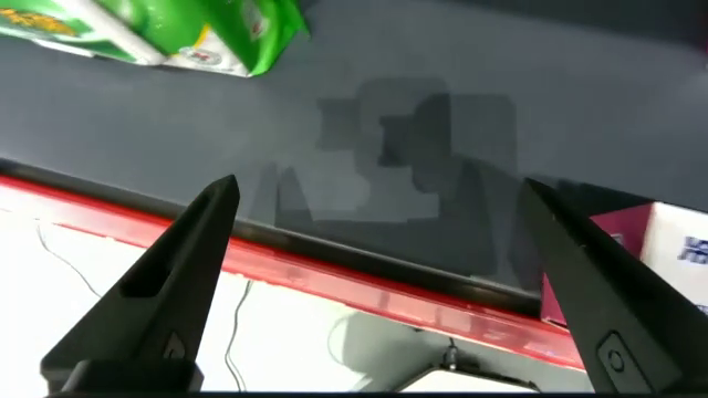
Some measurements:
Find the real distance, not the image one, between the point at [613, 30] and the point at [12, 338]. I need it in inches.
distance from the point at [613, 30] to the point at [12, 338] is roughly 60.4 inches
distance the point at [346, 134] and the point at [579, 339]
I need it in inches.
From the point at [346, 134] to the point at [579, 339] it is 5.0 inches.
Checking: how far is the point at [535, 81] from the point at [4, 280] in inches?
From the point at [535, 81] to the point at [4, 280] it is 58.2 inches.
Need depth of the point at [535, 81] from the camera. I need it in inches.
The camera sees the point at [535, 81] at a depth of 7.0 inches.
